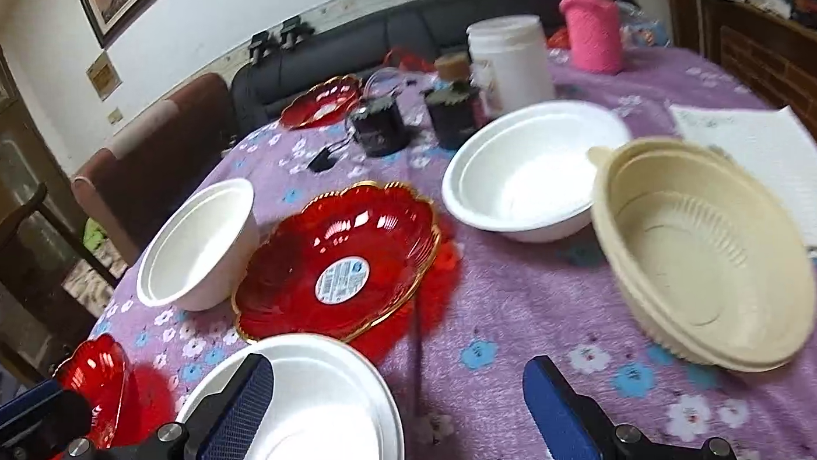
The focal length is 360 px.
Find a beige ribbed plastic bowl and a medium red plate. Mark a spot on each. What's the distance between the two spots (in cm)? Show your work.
Beige ribbed plastic bowl: at (705, 253), depth ≈ 16.3 cm
Medium red plate: at (339, 265), depth ≈ 27.7 cm
Difference in the image plane ≈ 23.9 cm
Depth difference = 27.7 − 16.3 = 11.4 cm
Distance = √(difference in the image plane² + depth difference²) = √(23.9² + 11.4²) = 26.5 cm
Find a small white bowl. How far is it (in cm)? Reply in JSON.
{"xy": [520, 181], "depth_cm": 26.1}
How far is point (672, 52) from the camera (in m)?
0.387
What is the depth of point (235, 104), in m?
1.474
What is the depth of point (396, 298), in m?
0.216
